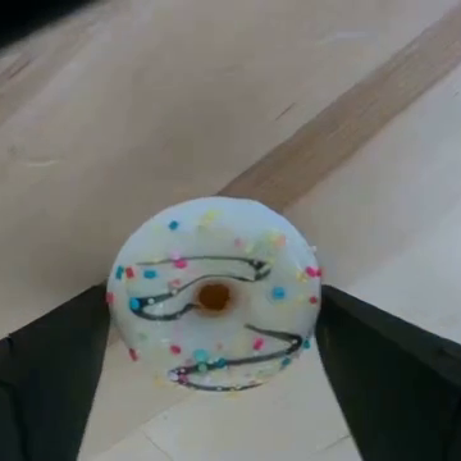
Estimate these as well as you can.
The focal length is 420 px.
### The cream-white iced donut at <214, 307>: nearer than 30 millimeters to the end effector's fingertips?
Yes.

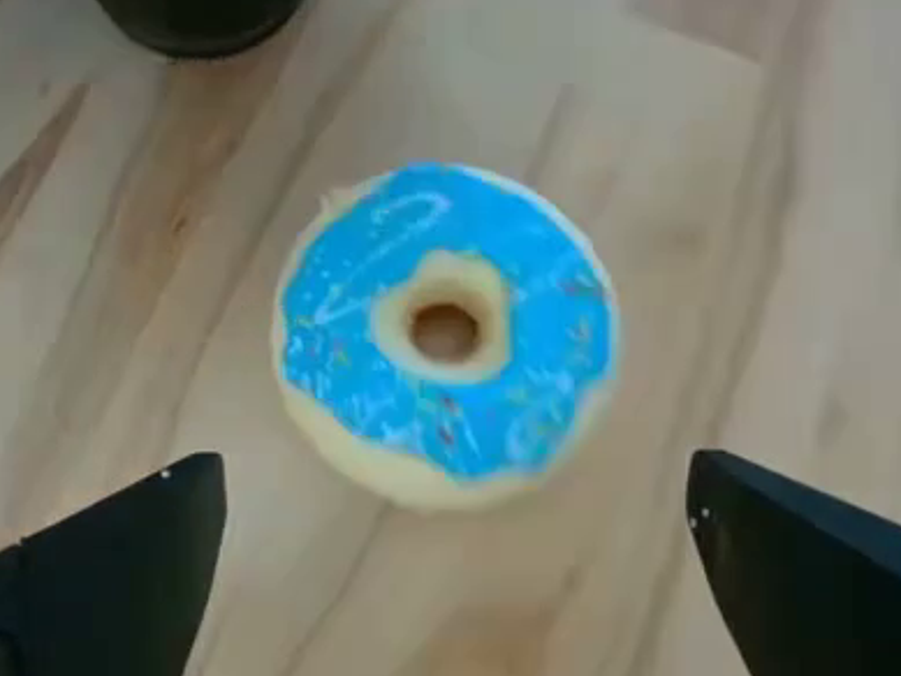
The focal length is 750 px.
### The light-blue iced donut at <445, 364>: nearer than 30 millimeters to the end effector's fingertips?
No.

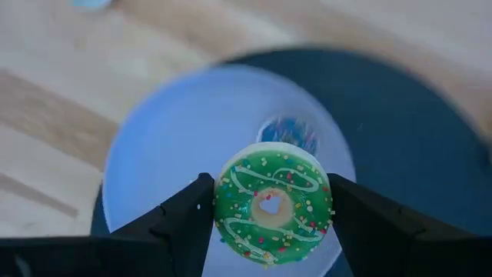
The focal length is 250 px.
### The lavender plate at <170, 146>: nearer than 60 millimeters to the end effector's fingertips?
No.

